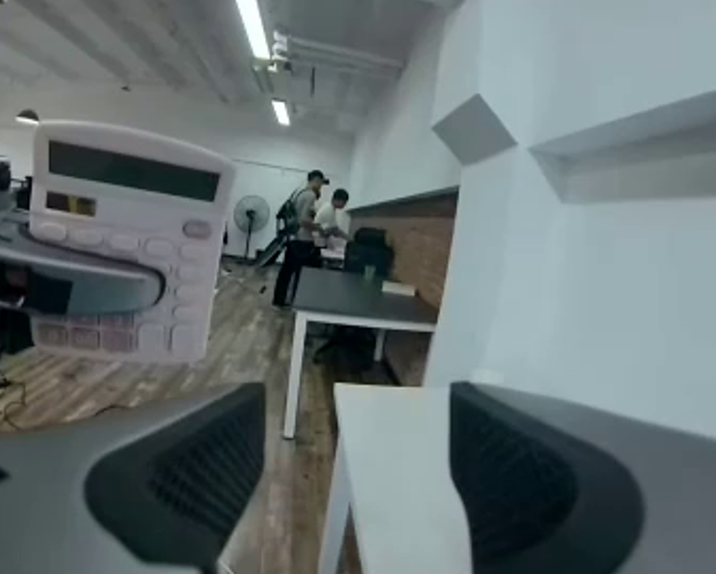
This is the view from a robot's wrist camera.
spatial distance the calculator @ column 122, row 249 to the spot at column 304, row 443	1.8 m.
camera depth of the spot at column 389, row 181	2.8 m.
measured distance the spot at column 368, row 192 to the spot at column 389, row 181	1.0 m.
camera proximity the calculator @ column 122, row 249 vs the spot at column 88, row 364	The calculator @ column 122, row 249.
